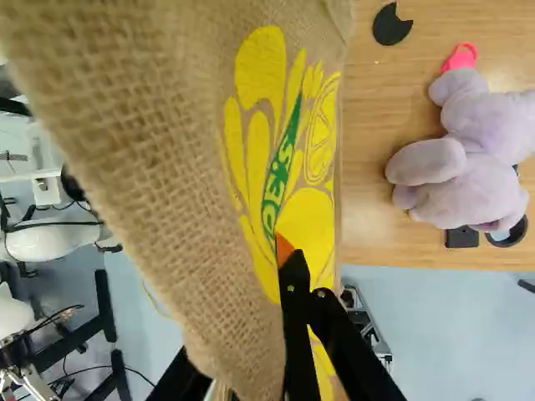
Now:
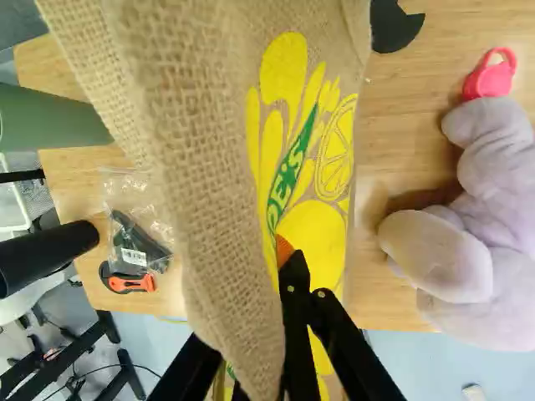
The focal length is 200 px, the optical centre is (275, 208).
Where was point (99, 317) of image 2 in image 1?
[99, 311]
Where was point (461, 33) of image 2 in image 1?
[438, 34]
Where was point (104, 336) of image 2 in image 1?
[101, 332]
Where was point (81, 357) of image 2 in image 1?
[71, 357]
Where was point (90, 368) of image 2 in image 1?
[79, 367]
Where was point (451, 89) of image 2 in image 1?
[434, 69]
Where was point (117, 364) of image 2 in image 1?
[108, 366]
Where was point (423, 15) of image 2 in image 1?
[412, 21]
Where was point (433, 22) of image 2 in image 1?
[420, 26]
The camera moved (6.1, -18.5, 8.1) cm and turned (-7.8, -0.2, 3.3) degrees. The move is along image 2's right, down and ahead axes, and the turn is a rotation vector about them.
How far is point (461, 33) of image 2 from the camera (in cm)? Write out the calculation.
In image 1: (438, 34)
Lens distortion: too large to triangulate
Depth ≈ 24.8 cm
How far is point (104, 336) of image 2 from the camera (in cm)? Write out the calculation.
In image 1: (101, 332)
Lens distortion: small
Corrected for the turn = (101, 332) rotated by (7.8, 0.2, -3.3) degrees = (121, 306)
Disparity in y = 306 − 336 = -30 px
Pixels from centre = 306 − 208 = 98 px
Depth = (focal length × move down − pixels from centre × move ahead) ÷ disparity = (200 × (-18.5) − 98 × 8.1) ÷ (-30) = (-3700 − 793.8) ÷ (-30) = -4493.8 ÷ (-30) = 149.8 cm
